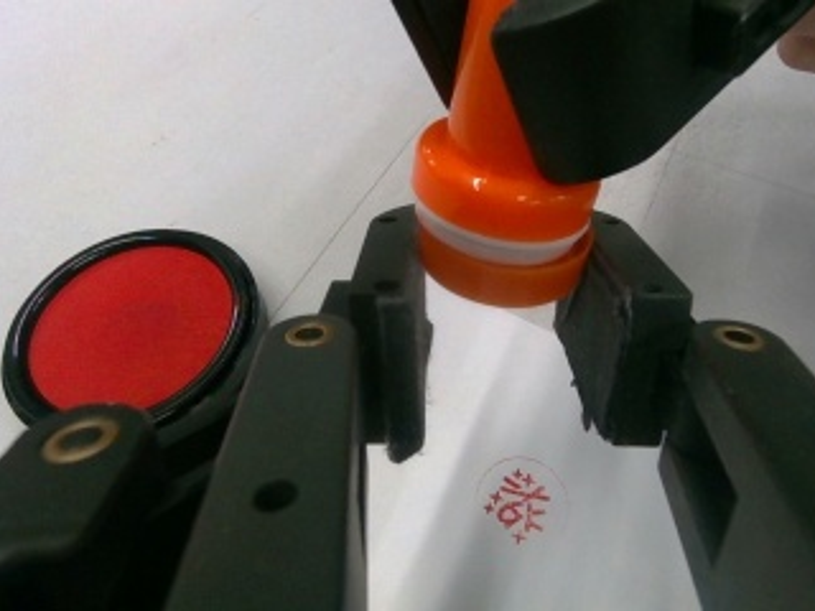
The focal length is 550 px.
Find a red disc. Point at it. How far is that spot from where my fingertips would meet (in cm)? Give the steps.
Where the fingertips would meet: at (480, 281), depth ≈ 10.8 cm
Red disc: at (131, 329), depth ≈ 15.4 cm
Ahead = object depth - fingertip depth = 15.4 - 10.8 = 4.6 cm
Right of the fingertips ≈ -9.6 cm
Down from the fingertips ≈ 1.1 cm
Distance = sqrt(ahead^2 + right^2 + down^2) = sqrt(4.6^2 + (-9.6)^2 + 1.1^2) = 10.7 cm
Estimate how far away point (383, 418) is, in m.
0.080
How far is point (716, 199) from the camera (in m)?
0.199
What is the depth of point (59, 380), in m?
0.146
